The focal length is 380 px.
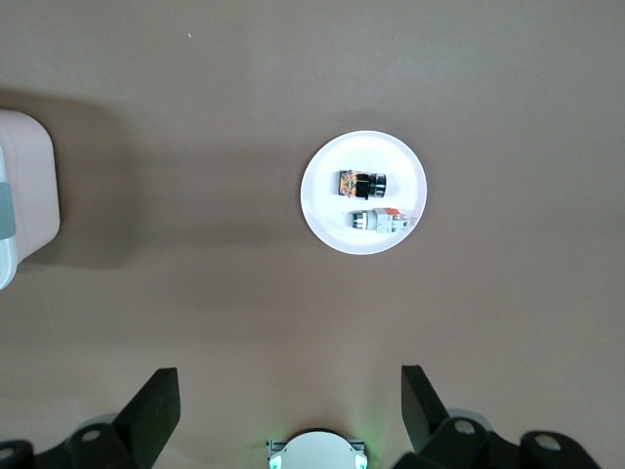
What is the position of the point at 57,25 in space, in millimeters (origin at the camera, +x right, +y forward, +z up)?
(-340, 495, 278)

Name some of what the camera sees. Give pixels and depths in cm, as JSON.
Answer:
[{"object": "white plate", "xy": [328, 211], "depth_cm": 57.4}, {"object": "white lidded box", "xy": [20, 195], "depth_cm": 45.6}, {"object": "green cap", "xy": [382, 220], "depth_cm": 54.8}, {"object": "orange switch", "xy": [361, 183], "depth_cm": 53.3}]

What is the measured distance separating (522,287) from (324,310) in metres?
0.330

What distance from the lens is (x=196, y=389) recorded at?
68.3 cm

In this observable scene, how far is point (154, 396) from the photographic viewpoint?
126mm

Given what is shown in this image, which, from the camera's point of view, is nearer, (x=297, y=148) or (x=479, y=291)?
(x=297, y=148)

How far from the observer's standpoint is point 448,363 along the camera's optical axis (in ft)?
2.190

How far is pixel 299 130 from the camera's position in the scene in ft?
1.770

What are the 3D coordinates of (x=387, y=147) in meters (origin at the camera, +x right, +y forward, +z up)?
(0.103, 0.539, 0.127)

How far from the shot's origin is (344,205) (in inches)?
22.52

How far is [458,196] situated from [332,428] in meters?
0.484

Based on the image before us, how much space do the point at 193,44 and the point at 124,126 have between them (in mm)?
152

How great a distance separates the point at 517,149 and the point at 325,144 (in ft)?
0.918

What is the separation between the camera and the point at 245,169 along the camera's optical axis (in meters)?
0.557

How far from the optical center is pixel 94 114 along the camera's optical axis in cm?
53.1

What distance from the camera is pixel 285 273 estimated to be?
24.02 inches

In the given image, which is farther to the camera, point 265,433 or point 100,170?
point 265,433

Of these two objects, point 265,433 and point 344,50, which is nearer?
point 344,50
